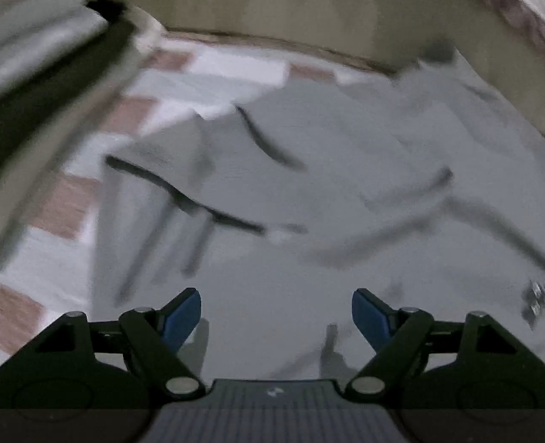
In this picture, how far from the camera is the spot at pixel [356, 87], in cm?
~36.5 cm.
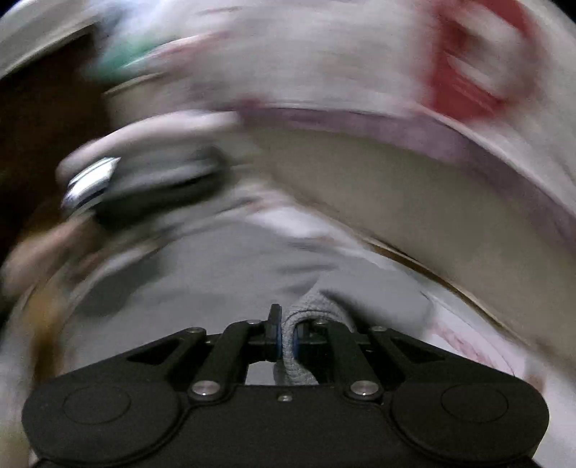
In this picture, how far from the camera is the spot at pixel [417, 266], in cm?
~40.8 cm.
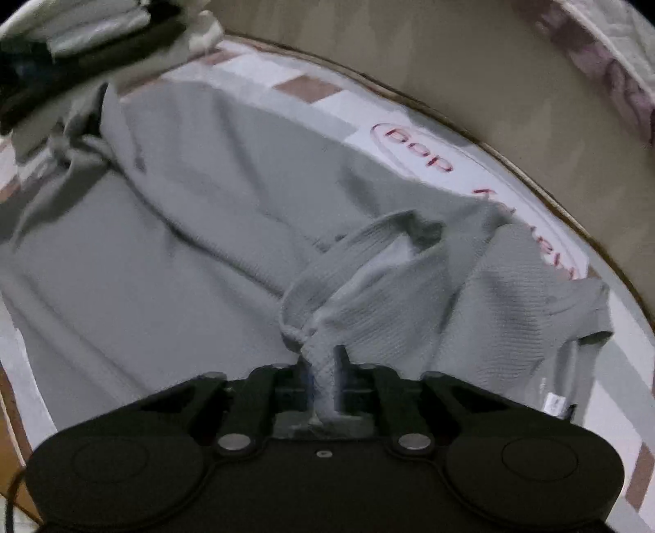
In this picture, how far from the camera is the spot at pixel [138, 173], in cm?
~22.1 cm.
